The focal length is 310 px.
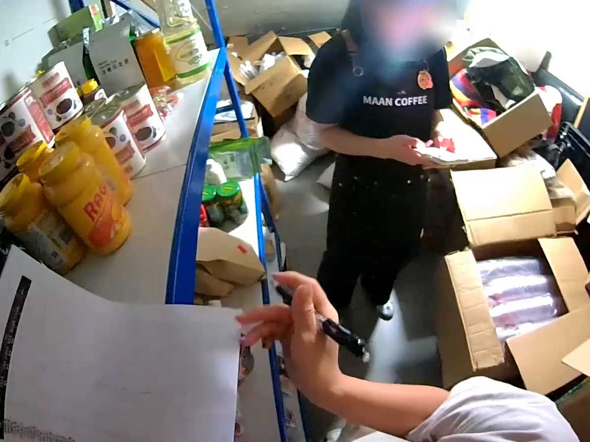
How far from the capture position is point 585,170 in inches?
38.19

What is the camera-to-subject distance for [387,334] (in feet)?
4.702

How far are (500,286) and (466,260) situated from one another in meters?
0.181

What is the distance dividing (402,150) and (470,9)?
1767mm

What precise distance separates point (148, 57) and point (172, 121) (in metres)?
0.242

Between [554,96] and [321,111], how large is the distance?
1444 millimetres

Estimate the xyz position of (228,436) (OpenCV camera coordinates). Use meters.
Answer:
(-0.056, 0.172, 0.196)

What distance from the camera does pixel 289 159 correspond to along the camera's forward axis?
87.31 inches

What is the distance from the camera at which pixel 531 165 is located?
1.067 m

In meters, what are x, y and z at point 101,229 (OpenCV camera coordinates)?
(-0.244, 0.012, 0.329)

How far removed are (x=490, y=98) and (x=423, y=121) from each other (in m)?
0.932

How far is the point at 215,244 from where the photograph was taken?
0.857m

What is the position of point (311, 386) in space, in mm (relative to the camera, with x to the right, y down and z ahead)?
(14, 153, 254)

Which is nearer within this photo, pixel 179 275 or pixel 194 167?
pixel 179 275

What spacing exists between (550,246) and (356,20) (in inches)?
43.63

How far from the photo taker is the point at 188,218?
0.409m

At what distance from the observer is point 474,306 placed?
806 millimetres

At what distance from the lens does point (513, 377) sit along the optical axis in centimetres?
59.1

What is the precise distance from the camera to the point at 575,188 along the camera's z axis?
1004 millimetres
